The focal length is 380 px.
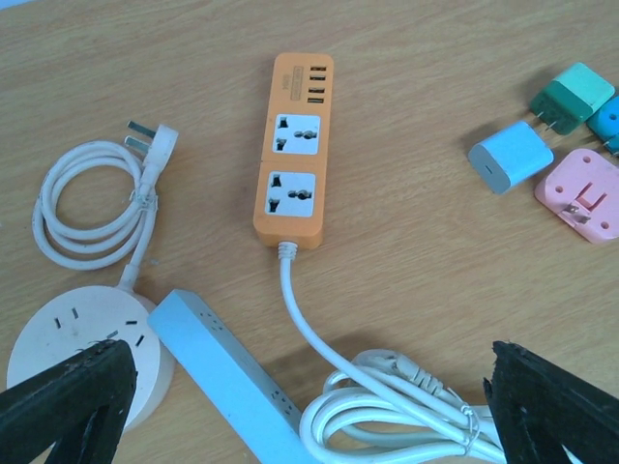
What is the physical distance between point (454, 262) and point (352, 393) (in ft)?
0.423

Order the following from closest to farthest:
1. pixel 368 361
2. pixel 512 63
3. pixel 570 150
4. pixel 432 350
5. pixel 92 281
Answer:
pixel 368 361 → pixel 432 350 → pixel 92 281 → pixel 570 150 → pixel 512 63

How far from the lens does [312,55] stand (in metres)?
0.312

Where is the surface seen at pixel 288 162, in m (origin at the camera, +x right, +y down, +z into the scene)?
(-0.013, -0.049, 0.280)

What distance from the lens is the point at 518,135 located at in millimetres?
286

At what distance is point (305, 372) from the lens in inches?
10.45

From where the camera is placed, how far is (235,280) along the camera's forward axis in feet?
0.941

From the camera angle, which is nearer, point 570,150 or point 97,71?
point 570,150

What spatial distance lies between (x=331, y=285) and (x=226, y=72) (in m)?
0.216

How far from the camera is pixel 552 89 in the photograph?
0.300 metres

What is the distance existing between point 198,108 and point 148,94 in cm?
5.1

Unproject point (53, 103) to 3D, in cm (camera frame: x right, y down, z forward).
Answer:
(-23.0, -11.4, 34.1)

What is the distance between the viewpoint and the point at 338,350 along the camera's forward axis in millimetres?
270

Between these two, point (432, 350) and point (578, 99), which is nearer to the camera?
point (432, 350)

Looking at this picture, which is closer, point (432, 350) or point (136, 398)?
point (136, 398)

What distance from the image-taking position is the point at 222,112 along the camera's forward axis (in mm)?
332

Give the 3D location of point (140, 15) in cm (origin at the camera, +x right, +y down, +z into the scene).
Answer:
(-16.3, -20.9, 36.8)

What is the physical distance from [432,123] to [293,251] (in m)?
0.165

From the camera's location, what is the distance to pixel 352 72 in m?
0.340

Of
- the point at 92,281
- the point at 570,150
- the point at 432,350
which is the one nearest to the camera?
the point at 432,350

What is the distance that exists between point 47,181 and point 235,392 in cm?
22.9

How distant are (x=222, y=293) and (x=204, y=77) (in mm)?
198

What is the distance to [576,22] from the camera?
34.9 cm
